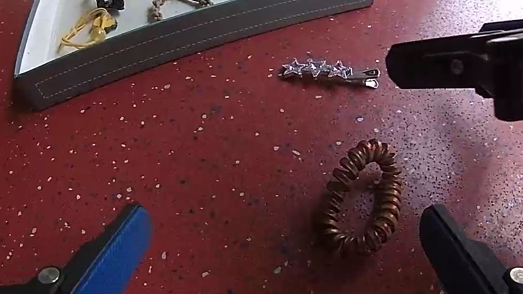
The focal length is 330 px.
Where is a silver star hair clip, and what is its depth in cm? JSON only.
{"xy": [328, 71], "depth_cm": 20.4}
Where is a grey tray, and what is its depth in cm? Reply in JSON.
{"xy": [197, 40], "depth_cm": 21.6}
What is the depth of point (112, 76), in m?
0.20
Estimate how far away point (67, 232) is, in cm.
13.8
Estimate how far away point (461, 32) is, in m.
0.26
